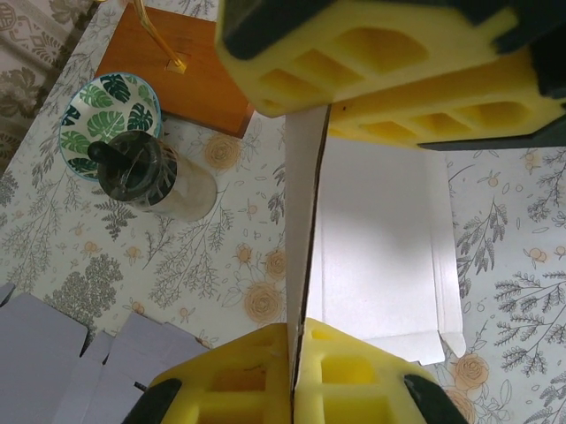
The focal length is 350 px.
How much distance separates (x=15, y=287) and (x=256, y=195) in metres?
0.323

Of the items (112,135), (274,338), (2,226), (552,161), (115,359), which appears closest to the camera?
(274,338)

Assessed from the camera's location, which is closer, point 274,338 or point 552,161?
point 274,338

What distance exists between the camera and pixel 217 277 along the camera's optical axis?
14.41 inches

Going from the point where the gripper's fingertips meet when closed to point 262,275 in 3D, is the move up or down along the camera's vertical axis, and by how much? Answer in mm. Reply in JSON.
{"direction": "down", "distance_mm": 30}

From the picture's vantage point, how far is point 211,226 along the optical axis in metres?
0.377

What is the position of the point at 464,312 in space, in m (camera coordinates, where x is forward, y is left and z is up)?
(0.311, -0.163, -0.091)

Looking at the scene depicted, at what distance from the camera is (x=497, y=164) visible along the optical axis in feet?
1.069

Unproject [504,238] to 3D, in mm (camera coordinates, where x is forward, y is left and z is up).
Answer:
(314, -201, -24)

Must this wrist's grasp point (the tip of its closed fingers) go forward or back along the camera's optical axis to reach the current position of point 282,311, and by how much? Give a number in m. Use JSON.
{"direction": "forward", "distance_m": 0.252}

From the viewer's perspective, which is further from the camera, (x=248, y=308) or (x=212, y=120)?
(x=212, y=120)

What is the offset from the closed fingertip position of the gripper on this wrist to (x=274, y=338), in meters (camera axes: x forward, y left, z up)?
(-0.013, 0.004, 0.005)

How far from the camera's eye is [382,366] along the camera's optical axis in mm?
67

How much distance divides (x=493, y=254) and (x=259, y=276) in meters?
0.224

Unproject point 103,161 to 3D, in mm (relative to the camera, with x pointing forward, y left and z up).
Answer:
(252, 135, 38)

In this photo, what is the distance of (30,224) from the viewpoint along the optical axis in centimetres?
42.9

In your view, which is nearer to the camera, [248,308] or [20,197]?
[248,308]

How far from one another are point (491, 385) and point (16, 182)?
0.584 m

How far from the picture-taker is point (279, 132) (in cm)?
37.8

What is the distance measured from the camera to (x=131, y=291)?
1.262ft

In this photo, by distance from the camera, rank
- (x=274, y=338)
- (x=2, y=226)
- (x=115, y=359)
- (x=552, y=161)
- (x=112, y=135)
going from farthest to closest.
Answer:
(x=2, y=226) > (x=112, y=135) > (x=115, y=359) > (x=552, y=161) > (x=274, y=338)

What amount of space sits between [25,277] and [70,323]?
8.9 cm

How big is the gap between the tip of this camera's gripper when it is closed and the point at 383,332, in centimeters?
19.3

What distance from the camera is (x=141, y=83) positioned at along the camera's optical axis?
0.362 meters

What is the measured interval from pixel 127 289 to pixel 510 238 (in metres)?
0.397

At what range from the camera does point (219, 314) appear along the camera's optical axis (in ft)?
1.178

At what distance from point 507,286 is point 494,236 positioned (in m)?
0.046
